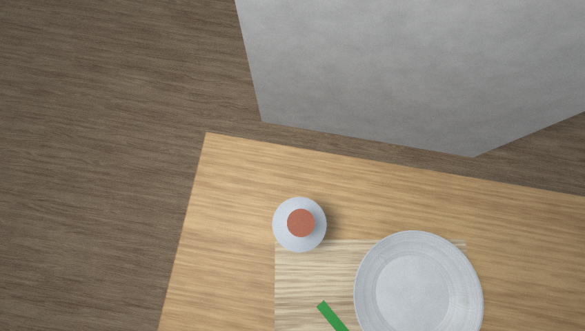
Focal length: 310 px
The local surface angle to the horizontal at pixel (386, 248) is 30 degrees.
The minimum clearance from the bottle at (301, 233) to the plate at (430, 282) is 69 mm.
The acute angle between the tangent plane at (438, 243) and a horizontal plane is 33 degrees.
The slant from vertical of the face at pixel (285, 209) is 36 degrees.
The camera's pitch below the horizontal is 77 degrees.
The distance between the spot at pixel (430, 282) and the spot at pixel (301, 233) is 243 mm.
